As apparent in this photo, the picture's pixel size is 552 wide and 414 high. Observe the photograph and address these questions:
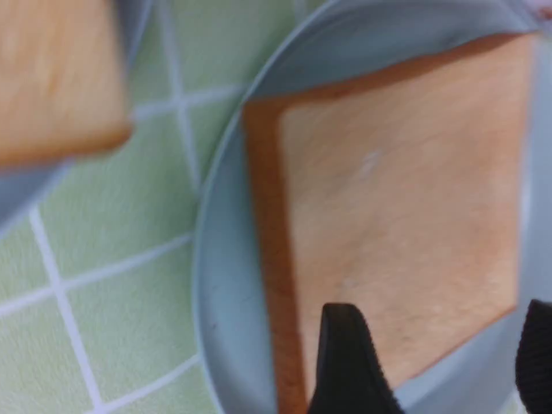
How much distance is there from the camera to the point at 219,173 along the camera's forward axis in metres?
0.15

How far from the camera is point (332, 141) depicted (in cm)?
15.5

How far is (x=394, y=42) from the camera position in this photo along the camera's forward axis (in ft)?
0.62

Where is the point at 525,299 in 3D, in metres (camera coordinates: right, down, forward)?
(0.116, 0.043, 0.251)

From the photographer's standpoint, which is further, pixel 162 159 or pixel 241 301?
pixel 241 301

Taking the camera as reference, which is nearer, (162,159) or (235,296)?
(162,159)

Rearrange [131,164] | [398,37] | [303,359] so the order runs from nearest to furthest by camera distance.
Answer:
[131,164]
[303,359]
[398,37]

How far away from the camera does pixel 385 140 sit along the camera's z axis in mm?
168

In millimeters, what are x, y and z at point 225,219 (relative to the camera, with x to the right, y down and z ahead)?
(-16, 4, 162)

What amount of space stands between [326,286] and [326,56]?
75 millimetres

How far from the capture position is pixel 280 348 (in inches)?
6.97

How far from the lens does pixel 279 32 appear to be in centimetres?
16.5

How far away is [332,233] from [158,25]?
79mm

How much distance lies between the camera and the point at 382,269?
0.18m

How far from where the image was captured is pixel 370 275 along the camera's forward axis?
174mm

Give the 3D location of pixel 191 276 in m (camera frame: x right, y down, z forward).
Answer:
(-0.026, 0.022, 0.162)

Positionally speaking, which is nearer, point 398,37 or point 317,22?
point 317,22

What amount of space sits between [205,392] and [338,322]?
3.36 inches

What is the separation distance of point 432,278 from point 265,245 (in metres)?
0.07

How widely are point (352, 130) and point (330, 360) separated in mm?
85

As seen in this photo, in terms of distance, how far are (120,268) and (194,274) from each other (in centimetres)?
2.2

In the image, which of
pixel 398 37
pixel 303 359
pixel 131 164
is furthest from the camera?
pixel 398 37

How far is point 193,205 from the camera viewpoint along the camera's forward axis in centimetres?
15.8
